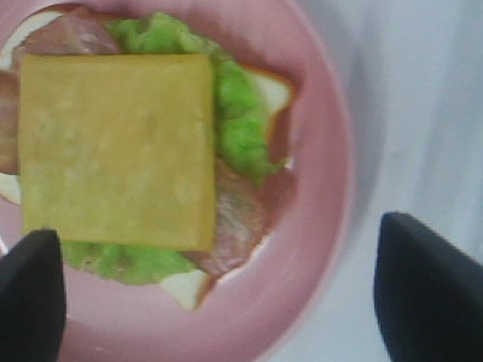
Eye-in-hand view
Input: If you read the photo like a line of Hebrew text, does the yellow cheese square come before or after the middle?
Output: after
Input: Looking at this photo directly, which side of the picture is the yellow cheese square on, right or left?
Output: left
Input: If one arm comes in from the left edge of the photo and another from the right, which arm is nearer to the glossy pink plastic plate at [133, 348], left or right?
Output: left
